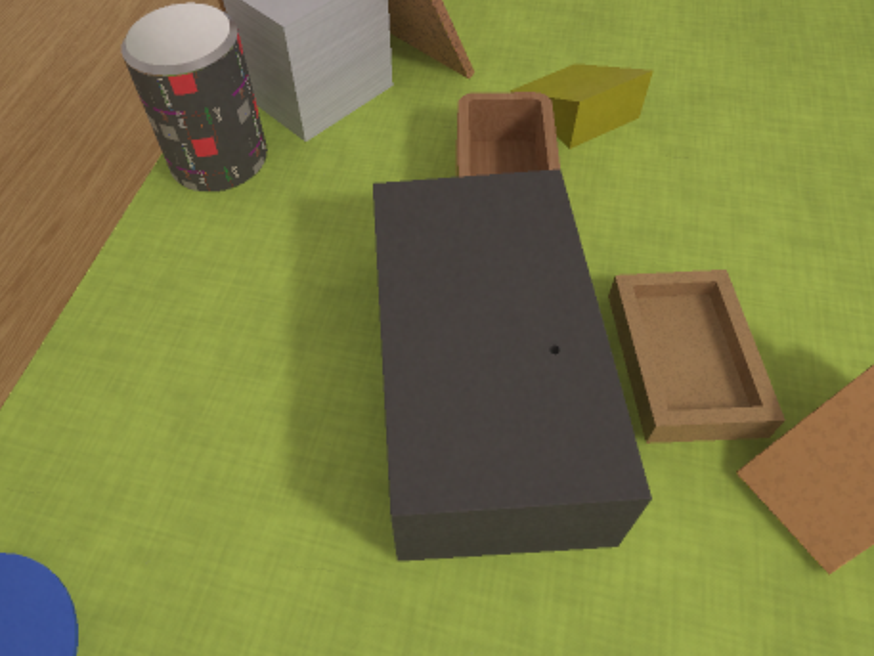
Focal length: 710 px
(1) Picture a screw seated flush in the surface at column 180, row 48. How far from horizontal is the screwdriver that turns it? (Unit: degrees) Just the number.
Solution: 90
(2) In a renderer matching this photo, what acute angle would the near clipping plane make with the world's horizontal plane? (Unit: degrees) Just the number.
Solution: 33
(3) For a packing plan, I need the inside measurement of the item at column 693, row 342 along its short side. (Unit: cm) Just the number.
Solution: 4.9
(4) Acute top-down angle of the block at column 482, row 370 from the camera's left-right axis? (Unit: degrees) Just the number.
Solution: 85
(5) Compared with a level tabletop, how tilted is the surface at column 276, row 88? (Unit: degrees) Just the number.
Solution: 90
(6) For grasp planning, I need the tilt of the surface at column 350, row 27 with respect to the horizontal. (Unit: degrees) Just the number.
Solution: 90
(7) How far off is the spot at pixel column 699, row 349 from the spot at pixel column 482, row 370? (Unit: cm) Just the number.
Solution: 15.1
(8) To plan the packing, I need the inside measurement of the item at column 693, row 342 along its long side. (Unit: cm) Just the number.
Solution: 8.2
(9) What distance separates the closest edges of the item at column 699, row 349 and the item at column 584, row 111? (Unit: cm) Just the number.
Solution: 13.4
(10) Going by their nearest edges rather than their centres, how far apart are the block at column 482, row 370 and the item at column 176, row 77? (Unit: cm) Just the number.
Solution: 11.9
